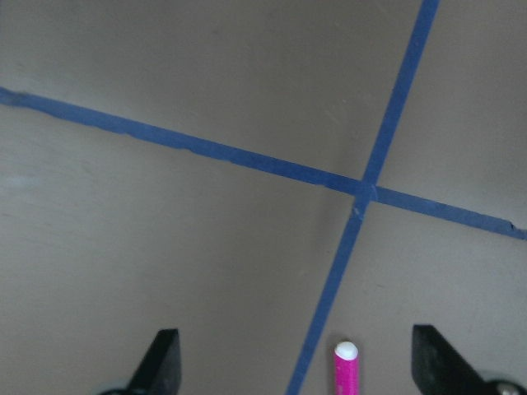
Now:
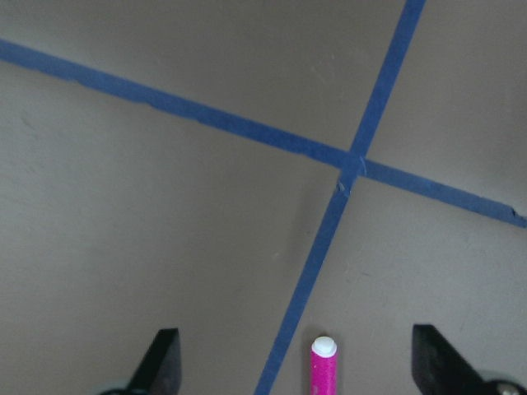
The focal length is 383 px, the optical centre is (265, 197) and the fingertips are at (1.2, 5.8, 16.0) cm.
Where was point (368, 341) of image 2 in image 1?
[385, 344]
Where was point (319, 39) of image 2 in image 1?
[332, 87]
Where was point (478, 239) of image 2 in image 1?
[480, 251]
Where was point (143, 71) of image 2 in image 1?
[183, 122]
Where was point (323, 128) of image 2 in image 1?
[338, 162]
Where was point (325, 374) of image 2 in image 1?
[348, 375]
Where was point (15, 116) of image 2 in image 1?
[77, 165]
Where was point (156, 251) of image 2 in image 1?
[197, 272]
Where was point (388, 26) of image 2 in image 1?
[391, 72]
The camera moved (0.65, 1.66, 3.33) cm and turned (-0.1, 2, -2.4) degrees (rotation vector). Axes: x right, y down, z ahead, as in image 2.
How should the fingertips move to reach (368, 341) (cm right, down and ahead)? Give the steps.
Match in image 1: (385, 344)
Lens distortion: small
Without the rotation = (385, 344) rotated by (0.1, -2, 2.4) degrees = (364, 346)
Parallax in y = 346 - 341 = 5 px, too small to triangulate
Estimated depth ≈ 24.3 cm
Right of the camera = (x - centre x) · depth / focal length = (368 - 265) · 24.3 / 383 = 6.5 cm
Down from the camera = (y - centre y) · depth / focal length = (341 - 197) · 24.3 / 383 = 9.1 cm
From the fingertips = (right, down, depth) - fingertips = (6.5, 9.1, 24.3) - (1.2, 5.8, 16.0) = (5.3, 3.3, 8.3) cm
Between the fingers? no
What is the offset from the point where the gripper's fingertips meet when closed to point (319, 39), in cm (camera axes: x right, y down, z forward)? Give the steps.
Match in image 1: (332, 87)
Lens distortion: small
Without the rotation = (332, 87) rotated by (0.1, -2, 2.4) degrees = (323, 90)
Parallax in y = 90 - 39 = 51 px
Pixels from centre = 90 - 197 = -107 px
Depth = (focal length · move down - pixels from centre · move ahead) / parallax = (383 · 1.66 - (-107) · 3.33) / 51 = (635.78 - (-356.31)) / 51 = 992.09 / 51 = 19.5 cm
Right of the camera = (x - centre x) · depth / focal length = (319 - 265) · 19.5 / 383 = 2.7 cm
Down from the camera = (y - centre y) · depth / focal length = (39 - 197) · 19.5 / 383 = -8.0 cm
From the fingertips = (right, down, depth) - fingertips = (2.7, -8.0, 19.5) - (1.2, 5.8, 16.0) = (1.5, -13.8, 3.5) cm
Between the fingers? no
